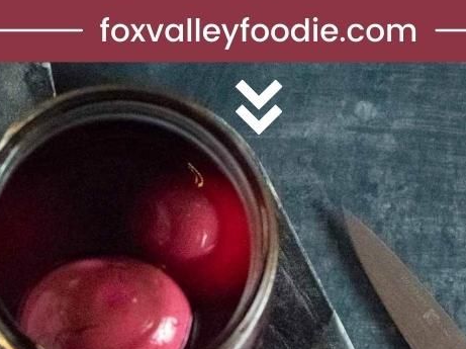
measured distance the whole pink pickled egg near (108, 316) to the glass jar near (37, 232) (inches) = 1.5
